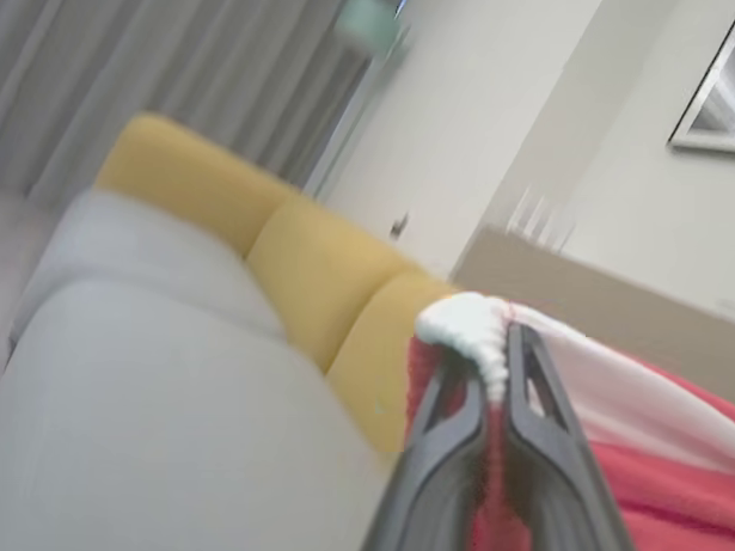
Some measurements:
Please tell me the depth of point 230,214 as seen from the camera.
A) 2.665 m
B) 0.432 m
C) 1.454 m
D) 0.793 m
A
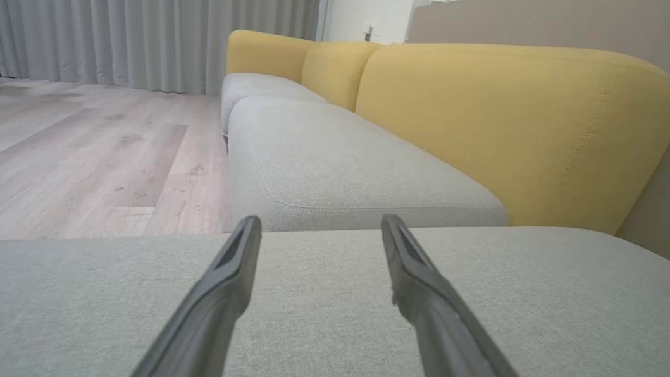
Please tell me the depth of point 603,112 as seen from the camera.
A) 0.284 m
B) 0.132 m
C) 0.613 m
C
